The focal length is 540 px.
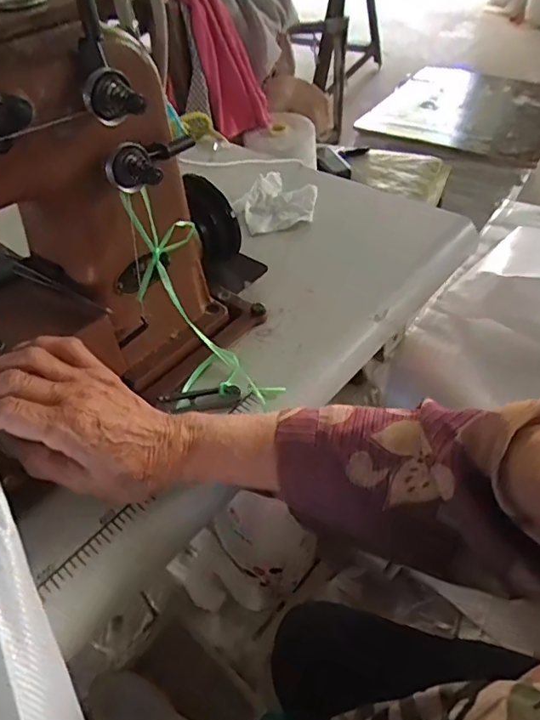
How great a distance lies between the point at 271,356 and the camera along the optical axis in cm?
50.0

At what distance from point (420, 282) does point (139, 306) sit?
0.366 metres

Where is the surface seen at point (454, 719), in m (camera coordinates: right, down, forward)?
(0.140, 0.272, 0.424)

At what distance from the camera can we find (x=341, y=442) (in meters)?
0.371

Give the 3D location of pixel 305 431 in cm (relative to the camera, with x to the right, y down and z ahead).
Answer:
(2.5, 4.9, 37.6)

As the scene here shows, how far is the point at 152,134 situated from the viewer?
0.391 m

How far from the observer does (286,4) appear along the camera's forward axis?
125.2cm

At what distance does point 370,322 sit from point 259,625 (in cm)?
69.6

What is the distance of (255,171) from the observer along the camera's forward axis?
683mm

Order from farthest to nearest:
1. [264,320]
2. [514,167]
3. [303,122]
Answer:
[514,167]
[303,122]
[264,320]

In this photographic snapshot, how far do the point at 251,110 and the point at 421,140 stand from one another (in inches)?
29.29

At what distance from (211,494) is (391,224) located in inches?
16.35

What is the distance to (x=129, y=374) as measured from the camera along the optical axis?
454 mm

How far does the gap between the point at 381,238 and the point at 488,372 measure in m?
0.239

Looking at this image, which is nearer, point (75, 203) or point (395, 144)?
point (75, 203)

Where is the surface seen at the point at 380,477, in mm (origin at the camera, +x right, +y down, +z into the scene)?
(73, 78, 365)

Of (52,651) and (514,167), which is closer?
(52,651)

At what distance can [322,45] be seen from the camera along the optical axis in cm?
231.1

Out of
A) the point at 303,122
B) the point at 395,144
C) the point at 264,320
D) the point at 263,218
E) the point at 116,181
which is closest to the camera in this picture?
the point at 116,181

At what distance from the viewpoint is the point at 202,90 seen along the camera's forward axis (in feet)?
3.611

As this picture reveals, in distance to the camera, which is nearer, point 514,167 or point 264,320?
point 264,320

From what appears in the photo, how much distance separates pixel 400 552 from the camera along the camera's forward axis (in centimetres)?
38.3

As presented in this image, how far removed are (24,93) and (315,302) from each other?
1.023 ft
